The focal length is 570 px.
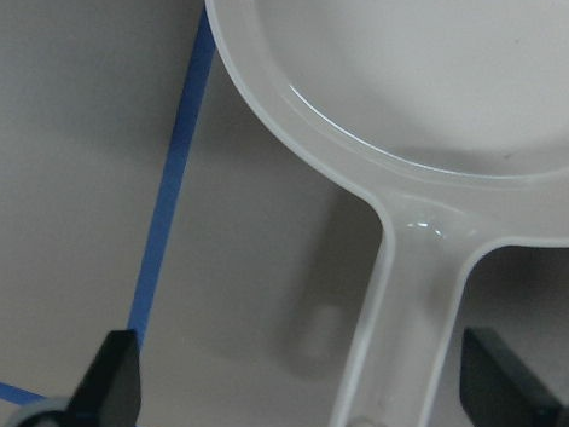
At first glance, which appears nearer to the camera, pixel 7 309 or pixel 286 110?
pixel 286 110

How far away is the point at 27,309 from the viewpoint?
283 millimetres

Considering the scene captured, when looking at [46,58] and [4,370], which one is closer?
[46,58]

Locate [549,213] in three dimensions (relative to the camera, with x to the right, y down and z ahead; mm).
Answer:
(110, 0, 239)

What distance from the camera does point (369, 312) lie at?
209 mm

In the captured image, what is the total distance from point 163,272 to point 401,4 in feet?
0.539

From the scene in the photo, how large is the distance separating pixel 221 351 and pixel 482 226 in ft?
0.457

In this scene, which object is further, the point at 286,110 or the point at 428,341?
the point at 286,110

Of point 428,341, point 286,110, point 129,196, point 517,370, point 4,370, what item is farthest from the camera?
point 4,370

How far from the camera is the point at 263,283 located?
27.4 centimetres

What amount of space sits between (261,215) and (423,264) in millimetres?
84

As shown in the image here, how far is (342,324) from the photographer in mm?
277

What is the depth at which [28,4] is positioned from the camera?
9.83 inches

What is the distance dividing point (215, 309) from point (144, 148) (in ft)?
0.280

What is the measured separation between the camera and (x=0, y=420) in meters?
0.299

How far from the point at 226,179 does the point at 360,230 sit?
67 mm

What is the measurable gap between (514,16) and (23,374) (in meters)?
0.292

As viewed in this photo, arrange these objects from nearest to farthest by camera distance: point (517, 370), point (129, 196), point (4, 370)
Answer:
point (517, 370), point (129, 196), point (4, 370)

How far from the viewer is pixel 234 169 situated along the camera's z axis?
0.262m

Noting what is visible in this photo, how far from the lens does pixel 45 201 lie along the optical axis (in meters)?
0.270

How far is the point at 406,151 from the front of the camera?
25.4cm

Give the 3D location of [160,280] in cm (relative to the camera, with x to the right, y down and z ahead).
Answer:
(-6.1, 3.3, 27.6)

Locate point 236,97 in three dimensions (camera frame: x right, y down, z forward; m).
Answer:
(-0.022, -0.053, 0.255)
